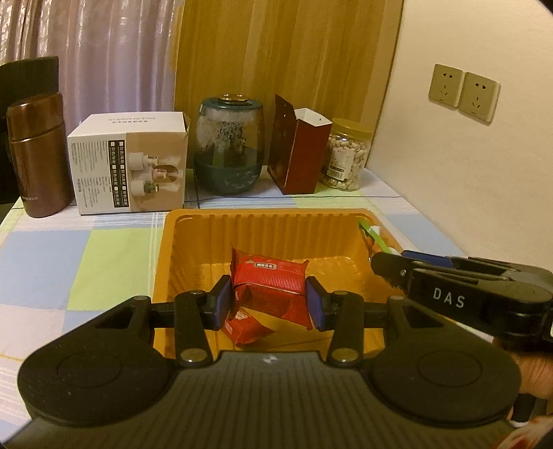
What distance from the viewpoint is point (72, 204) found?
35.0cm

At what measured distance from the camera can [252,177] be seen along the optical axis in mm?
444

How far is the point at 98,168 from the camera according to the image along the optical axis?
1.009 feet

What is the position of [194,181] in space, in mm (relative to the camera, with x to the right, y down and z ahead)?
(-143, -71, 470)

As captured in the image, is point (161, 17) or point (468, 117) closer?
point (468, 117)

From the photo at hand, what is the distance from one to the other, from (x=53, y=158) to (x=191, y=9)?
0.349 meters

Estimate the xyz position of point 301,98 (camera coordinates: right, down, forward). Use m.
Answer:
(0.068, -0.259, 0.515)

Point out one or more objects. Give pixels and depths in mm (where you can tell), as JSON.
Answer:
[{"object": "glass jar", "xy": [228, 145]}, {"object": "orange tray", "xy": [166, 256], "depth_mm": 224}, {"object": "red snack packet", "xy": [270, 276], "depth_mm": 142}]

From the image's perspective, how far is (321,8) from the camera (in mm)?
400

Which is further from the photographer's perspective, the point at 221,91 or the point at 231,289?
the point at 221,91

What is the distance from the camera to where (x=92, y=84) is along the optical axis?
925 mm

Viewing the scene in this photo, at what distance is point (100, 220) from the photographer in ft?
1.105

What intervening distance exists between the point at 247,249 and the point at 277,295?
183mm

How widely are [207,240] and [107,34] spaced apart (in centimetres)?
126.8

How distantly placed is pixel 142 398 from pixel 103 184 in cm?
36.7

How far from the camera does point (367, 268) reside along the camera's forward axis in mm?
321

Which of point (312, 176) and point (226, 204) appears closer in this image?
point (226, 204)

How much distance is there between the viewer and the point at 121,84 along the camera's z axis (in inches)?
38.97
